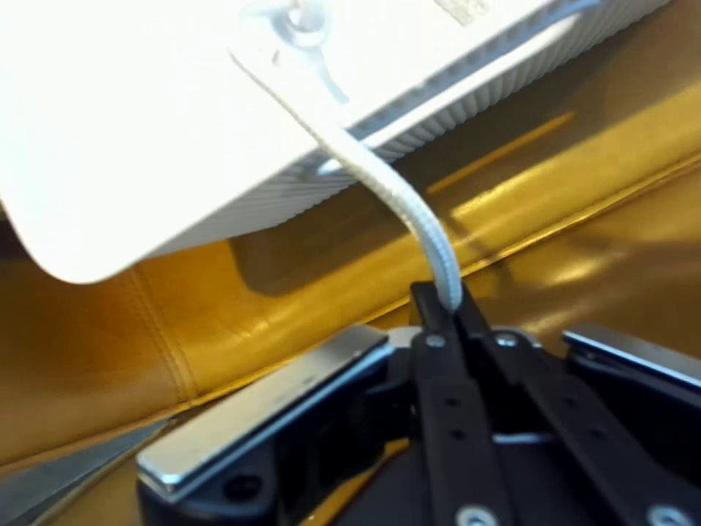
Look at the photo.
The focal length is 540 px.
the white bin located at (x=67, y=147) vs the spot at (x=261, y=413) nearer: The spot at (x=261, y=413).
